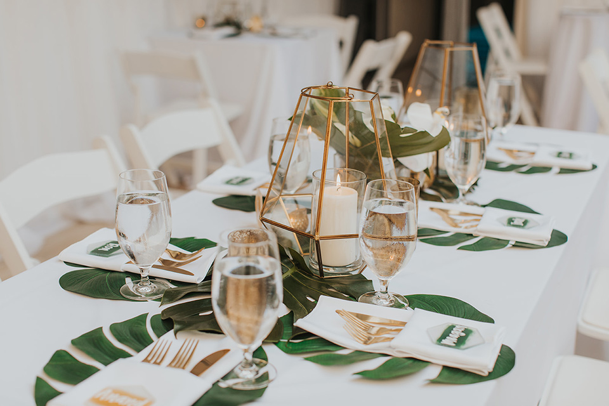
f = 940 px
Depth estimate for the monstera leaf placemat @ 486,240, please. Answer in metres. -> Estimated at 1.4 m.
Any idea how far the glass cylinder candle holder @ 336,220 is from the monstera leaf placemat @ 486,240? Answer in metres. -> Close to 0.3 m.
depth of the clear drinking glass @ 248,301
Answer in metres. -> Maybe 1.0 m.
